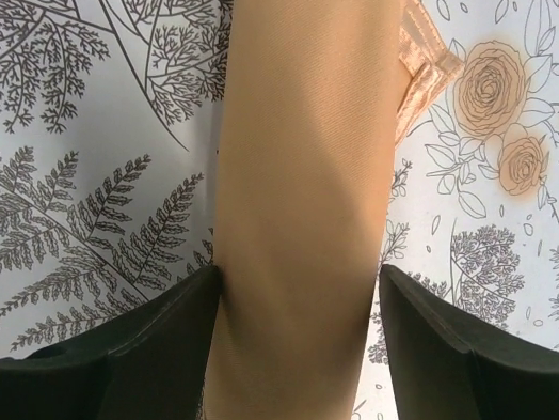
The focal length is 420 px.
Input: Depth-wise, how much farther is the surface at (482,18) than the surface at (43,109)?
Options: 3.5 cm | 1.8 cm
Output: 3.5 cm
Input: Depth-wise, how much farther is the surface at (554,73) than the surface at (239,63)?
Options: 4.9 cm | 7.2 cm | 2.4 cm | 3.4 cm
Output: 4.9 cm
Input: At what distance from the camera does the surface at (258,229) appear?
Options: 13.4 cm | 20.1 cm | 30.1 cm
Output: 13.4 cm
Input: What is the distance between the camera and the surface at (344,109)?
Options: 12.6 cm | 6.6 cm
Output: 12.6 cm
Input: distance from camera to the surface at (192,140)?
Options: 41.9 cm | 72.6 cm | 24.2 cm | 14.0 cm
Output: 14.0 cm
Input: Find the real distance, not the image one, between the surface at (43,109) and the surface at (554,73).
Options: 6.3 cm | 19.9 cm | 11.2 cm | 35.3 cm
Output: 19.9 cm
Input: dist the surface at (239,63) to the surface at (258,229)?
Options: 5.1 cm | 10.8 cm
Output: 5.1 cm
